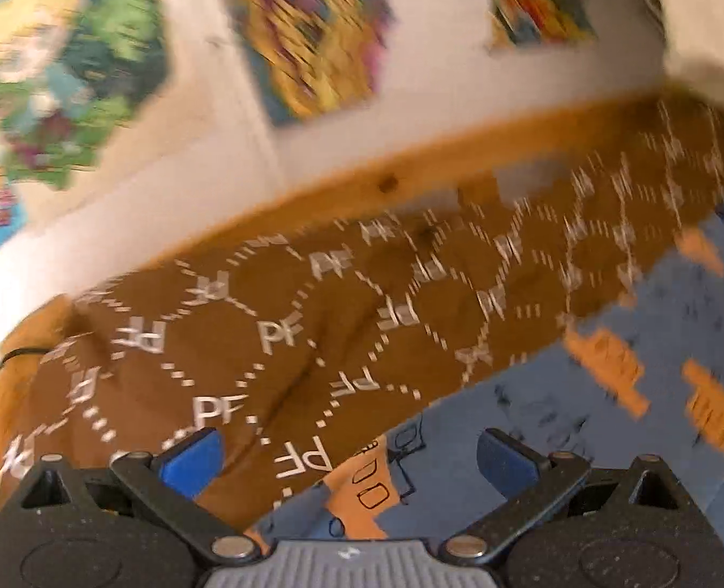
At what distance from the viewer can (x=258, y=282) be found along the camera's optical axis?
0.977 ft

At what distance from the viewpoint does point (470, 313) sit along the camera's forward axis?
32.8cm

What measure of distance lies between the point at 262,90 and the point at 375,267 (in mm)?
250

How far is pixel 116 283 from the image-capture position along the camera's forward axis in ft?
0.850

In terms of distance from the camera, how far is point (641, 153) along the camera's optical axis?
39.1 cm

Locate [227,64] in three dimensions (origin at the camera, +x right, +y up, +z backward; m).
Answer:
(-0.146, 0.259, -0.371)

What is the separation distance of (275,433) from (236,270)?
5.56 inches

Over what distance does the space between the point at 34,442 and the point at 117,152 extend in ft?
1.099

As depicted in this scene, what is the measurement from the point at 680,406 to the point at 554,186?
1.029 feet

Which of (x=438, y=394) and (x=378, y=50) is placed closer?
(x=438, y=394)

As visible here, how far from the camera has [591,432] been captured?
219 mm

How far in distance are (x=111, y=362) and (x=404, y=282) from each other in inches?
9.17

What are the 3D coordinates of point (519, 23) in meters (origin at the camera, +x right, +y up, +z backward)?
(0.224, 0.391, -0.438)

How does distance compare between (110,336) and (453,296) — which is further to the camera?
(453,296)

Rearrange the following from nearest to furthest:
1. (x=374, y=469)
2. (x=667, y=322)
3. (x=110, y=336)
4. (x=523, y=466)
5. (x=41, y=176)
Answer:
(x=523, y=466) < (x=374, y=469) < (x=110, y=336) < (x=667, y=322) < (x=41, y=176)

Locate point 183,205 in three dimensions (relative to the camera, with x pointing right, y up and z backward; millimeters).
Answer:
(-203, 106, -417)

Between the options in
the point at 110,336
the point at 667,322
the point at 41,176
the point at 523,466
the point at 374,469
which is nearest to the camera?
the point at 523,466

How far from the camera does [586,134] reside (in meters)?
0.446

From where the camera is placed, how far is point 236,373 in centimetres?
24.0

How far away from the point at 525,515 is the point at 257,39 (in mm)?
473

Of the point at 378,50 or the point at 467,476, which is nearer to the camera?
the point at 467,476

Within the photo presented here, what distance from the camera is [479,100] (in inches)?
18.43

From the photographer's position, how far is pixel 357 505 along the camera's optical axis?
0.575 feet
